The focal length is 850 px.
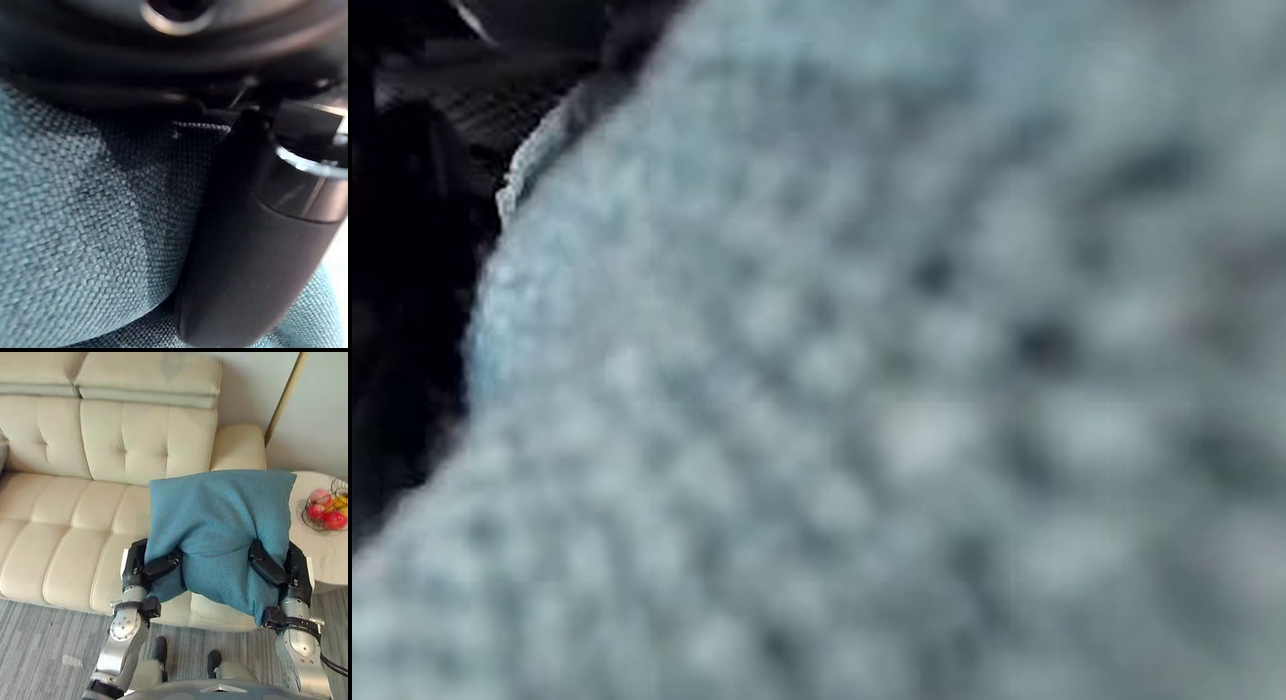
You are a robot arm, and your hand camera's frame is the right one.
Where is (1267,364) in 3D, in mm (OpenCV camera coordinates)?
(29, 1, 61)

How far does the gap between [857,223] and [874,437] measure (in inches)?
0.90

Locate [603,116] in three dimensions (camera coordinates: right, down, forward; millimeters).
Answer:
(-16, -17, 61)

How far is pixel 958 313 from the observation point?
6.9 cm

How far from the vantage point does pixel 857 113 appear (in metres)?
0.056

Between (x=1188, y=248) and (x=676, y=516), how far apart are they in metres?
0.041

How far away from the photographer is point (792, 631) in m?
0.062

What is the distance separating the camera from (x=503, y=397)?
0.057 meters

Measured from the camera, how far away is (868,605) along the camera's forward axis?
0.062m

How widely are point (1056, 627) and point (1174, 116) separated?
0.123ft

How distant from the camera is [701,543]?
6.4cm

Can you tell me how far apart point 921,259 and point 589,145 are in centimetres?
2.8

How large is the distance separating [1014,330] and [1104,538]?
0.053 feet

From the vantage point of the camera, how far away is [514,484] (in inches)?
2.10

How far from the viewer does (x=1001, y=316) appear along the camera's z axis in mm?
68

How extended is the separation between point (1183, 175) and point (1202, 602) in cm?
3.0

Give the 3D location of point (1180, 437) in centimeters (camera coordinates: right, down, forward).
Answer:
(2.4, 0.6, 6.2)

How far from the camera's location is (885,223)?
0.069m
